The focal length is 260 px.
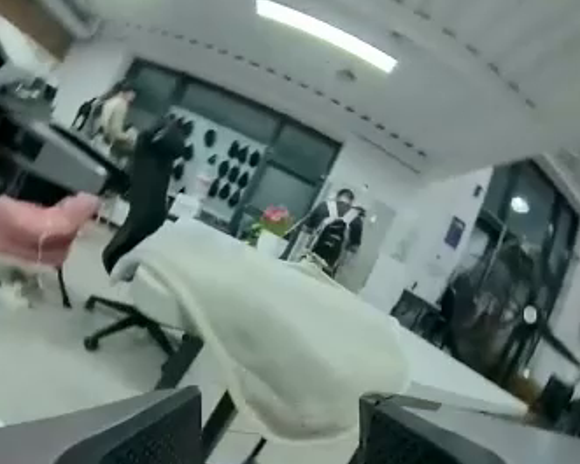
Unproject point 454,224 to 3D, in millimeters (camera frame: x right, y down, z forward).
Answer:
(2538, -154, 3773)

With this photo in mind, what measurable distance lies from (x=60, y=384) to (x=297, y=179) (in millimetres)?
3576

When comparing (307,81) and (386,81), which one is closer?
(386,81)

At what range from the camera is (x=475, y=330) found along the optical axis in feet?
3.807

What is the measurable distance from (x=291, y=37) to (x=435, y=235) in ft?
10.780

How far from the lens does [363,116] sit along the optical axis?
3.592 metres

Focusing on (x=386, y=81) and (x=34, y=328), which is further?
(x=386, y=81)

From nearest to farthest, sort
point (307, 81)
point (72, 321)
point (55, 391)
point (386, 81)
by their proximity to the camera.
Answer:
point (55, 391), point (72, 321), point (386, 81), point (307, 81)

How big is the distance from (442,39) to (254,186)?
9.175 feet

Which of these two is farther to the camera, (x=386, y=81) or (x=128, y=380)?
(x=386, y=81)

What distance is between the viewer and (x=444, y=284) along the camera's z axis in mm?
3780

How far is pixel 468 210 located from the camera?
3800mm

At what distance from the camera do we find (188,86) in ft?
11.950

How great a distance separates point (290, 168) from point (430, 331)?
130.25 inches

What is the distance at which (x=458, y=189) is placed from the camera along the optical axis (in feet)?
12.370

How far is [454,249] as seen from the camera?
12.415ft

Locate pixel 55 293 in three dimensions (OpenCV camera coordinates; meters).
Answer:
(-1.210, 0.286, 1.054)

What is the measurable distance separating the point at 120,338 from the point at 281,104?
3.695 m

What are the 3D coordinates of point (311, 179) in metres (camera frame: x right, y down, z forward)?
(0.309, -0.771, 3.874)

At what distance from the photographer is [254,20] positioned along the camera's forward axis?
108.46 inches

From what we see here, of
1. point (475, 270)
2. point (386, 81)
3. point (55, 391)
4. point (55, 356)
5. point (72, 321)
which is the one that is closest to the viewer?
point (55, 391)

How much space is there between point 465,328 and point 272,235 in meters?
1.160

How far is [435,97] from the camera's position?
261.2 centimetres
